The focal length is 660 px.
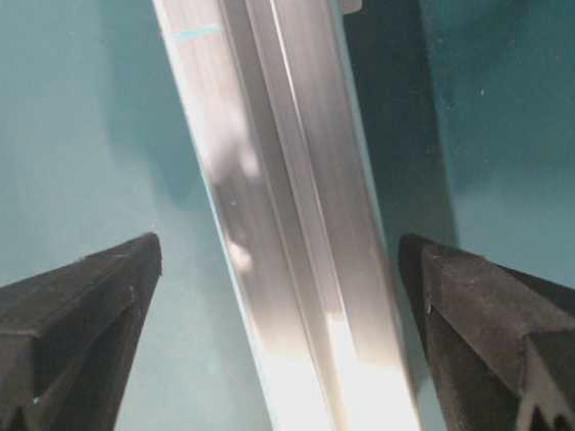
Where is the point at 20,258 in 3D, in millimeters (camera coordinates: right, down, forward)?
(-75, 12, 185)

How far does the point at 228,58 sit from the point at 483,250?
0.09 meters

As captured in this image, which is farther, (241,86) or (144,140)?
(144,140)

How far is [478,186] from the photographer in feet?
0.55

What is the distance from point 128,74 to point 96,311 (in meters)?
0.07

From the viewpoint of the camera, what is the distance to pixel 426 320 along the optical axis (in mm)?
139

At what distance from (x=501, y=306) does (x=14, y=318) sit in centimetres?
7.2

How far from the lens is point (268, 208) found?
12.8cm

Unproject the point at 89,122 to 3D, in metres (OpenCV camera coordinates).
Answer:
(-0.050, -0.024, 0.167)

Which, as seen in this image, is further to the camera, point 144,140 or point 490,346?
point 144,140

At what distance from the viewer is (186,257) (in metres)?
0.18

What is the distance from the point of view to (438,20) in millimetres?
150

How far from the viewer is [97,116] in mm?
166

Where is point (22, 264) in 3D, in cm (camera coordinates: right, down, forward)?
(-7.5, 1.4, 18.6)

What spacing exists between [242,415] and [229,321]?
1.37 inches

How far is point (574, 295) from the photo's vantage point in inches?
4.12

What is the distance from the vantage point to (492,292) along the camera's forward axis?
4.21 inches

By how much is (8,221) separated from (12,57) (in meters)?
0.04

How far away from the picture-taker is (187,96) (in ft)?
0.39

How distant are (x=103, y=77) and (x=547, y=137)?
109mm
